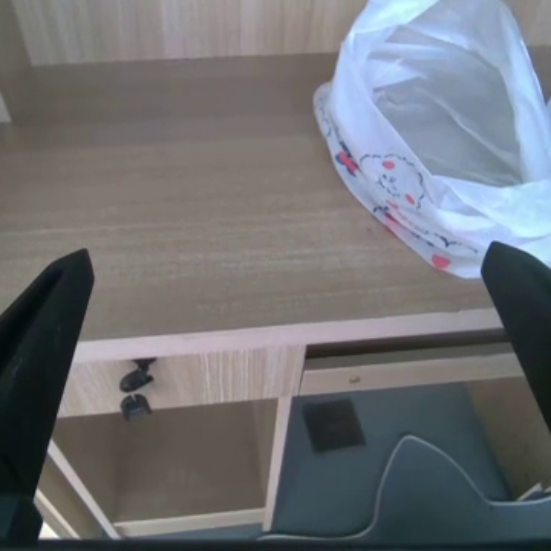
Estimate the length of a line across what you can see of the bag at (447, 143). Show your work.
True size: about 20.4 cm
Edges: (347, 186), (543, 103)
Size in the image = sqrt((543 - 347)^2 + (186 - 103)^2) = 213 px
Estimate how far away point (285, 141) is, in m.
0.569
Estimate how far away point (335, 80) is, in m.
0.493
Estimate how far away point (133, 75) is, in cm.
66.0
